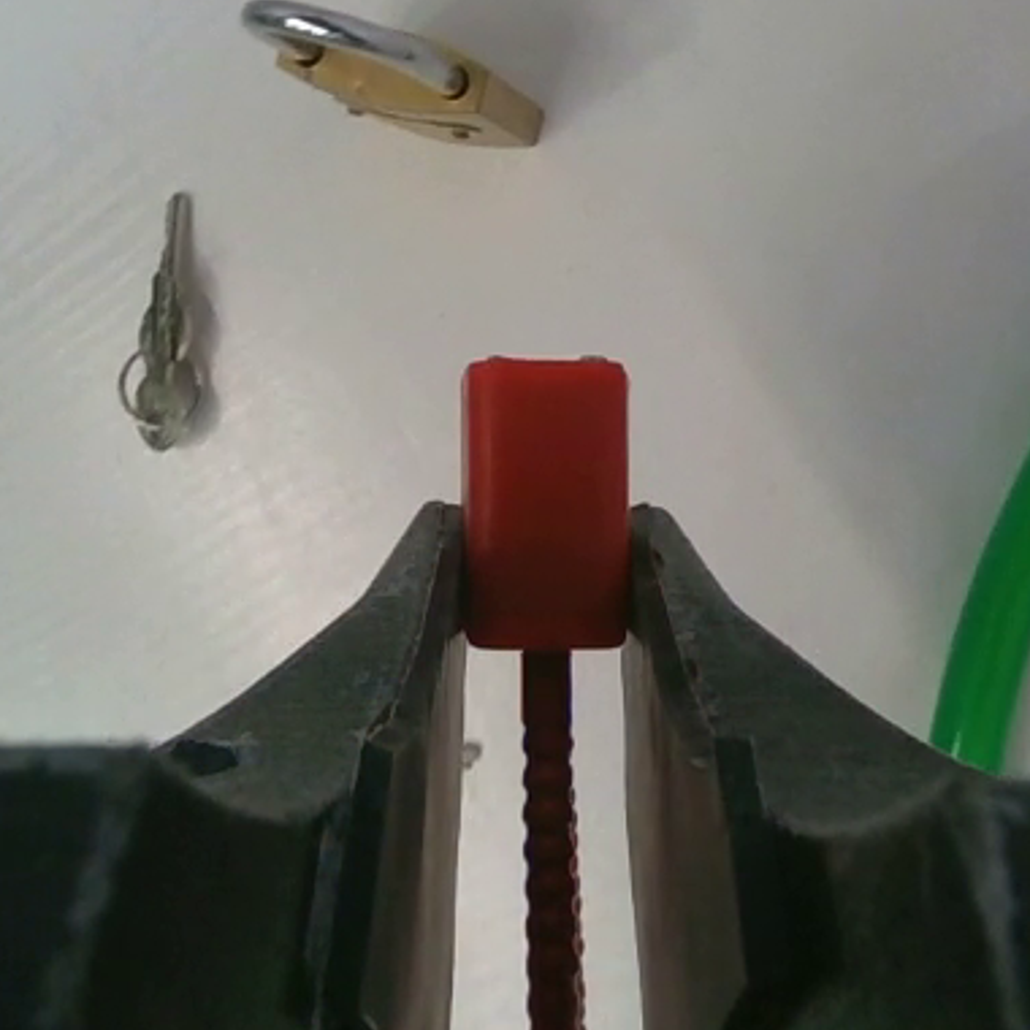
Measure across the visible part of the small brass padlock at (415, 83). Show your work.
True size ~ 5.2 cm
Endpoints: (250, 31), (539, 123)
Apparent size = sqrt((539 - 250)**2 + (123 - 31)**2) = 303 px
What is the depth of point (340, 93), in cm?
19.1
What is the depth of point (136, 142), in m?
0.23
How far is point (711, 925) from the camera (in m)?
0.07
